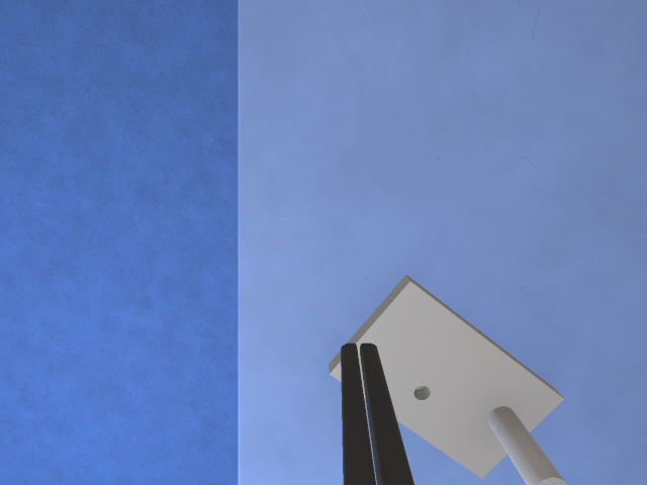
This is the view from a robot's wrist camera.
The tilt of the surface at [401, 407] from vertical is 90°.
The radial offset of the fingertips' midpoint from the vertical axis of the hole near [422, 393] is 5.1 inches.
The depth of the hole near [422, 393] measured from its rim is 0.5 inches.
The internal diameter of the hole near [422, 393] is 0.5 inches.
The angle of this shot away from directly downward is 14°.
